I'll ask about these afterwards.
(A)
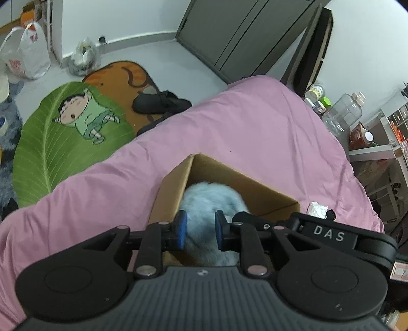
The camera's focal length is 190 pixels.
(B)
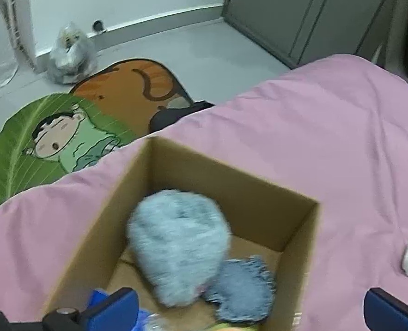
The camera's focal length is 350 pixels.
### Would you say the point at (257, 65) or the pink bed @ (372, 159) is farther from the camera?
The point at (257, 65)

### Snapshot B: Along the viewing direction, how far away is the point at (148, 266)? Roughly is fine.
247mm

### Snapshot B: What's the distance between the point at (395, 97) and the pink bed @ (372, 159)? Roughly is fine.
184mm

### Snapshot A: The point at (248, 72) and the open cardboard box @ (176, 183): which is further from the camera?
The point at (248, 72)

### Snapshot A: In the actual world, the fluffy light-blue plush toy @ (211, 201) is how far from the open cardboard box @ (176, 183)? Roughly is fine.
36mm

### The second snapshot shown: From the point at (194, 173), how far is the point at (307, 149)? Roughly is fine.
200mm

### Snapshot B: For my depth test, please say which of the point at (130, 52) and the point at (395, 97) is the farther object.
The point at (130, 52)

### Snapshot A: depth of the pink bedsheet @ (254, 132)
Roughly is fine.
383mm

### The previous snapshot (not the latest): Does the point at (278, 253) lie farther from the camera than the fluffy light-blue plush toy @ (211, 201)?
Nope

